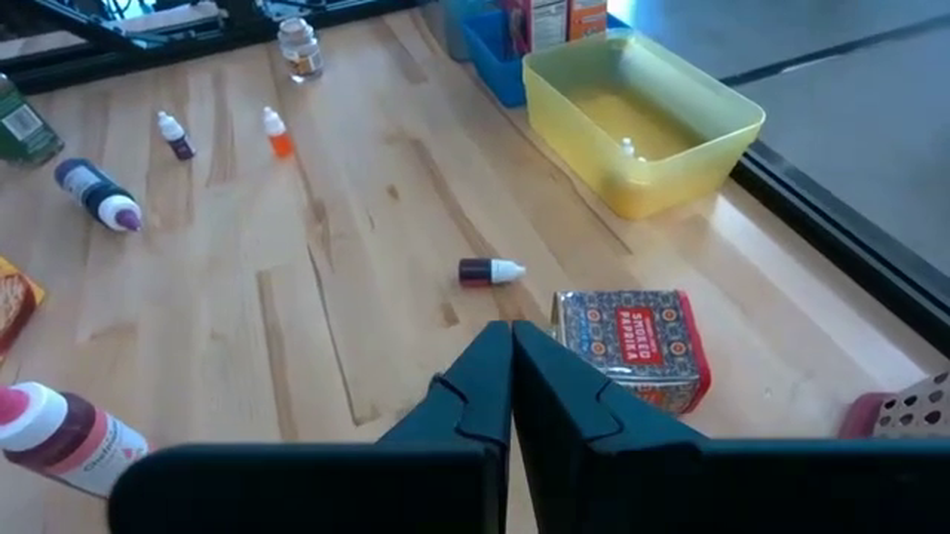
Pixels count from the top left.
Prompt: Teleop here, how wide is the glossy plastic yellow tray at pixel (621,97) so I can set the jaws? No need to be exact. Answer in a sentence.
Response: Side to side, the width of the glossy plastic yellow tray at pixel (621,97) is about 208 millimeters.

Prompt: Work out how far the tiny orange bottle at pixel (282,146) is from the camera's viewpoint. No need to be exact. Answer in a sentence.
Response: The tiny orange bottle at pixel (282,146) sits 473 millimeters from the camera.

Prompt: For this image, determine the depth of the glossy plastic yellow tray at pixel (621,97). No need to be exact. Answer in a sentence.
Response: From where the picture was taken, the glossy plastic yellow tray at pixel (621,97) is about 500 millimeters away.

